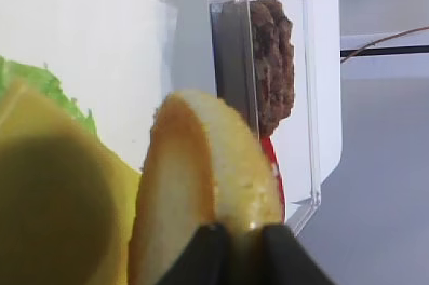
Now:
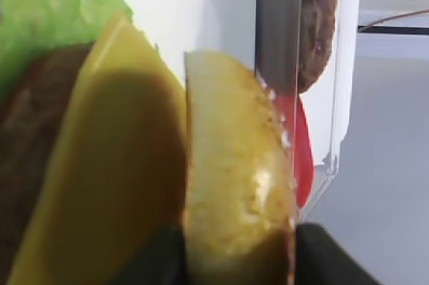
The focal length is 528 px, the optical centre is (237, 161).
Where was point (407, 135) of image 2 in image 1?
[415, 150]
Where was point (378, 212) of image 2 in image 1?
[395, 230]
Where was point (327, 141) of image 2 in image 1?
[308, 176]
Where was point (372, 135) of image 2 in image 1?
[380, 154]
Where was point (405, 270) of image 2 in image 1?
out of view
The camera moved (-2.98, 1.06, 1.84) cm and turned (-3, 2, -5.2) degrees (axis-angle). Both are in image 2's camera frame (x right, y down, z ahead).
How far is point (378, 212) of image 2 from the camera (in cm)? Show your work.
In image 1: (395, 230)
Lens distortion: small
Corrected for the turn = (395, 230) rotated by (3, -2, 5.2) degrees = (369, 215)
Disparity in x = 369 - 378 = -9 px, too small to triangulate
Depth ≈ 183.7 cm
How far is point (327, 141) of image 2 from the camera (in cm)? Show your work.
In image 1: (308, 176)
Lens distortion: small
Corrected for the turn = (308, 176) rotated by (3, -2, 5.2) degrees = (289, 154)
Disparity in x = 289 - 327 = -38 px
Pixels from centre = 289 - 237 = 52 px
Depth = (focal length × move right - pixels from centre × move ahead) / disparity = (528 × (-2.98) - 52 × 1.84) / (-38) = (-1573.44 - 95.68) / (-38) = -1669.12 / (-38) = 43.9 cm
